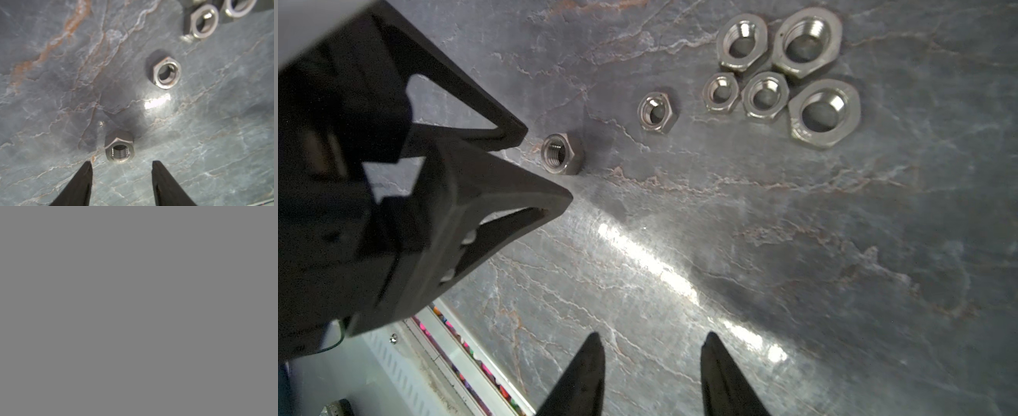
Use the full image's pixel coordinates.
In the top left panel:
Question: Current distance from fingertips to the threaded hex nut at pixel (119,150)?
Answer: about 0.014 meters

